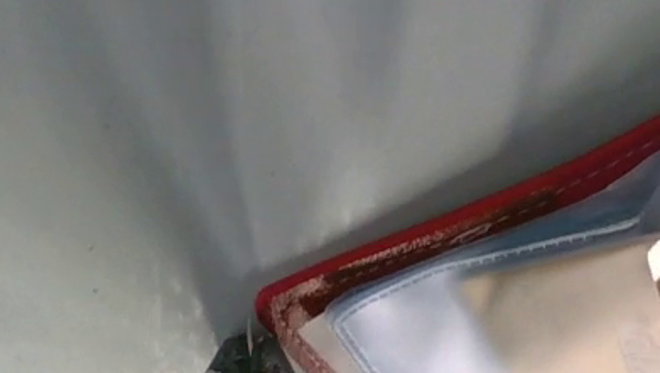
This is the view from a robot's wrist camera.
(1) What distance separates the spot at (620, 149) from the spot at (149, 331)?
(A) 7.2 inches (B) 3.6 inches
Solution: B
(2) Can you tell how far the spot at (451, 156) is from the camera?
(A) 4.9 inches (B) 20.3 inches (C) 12.6 inches (D) 7.8 inches
Solution: A
(3) Judge whether the spot at (41, 321) lies more than 10 inches away from the camera.
(A) Yes (B) No
Solution: B
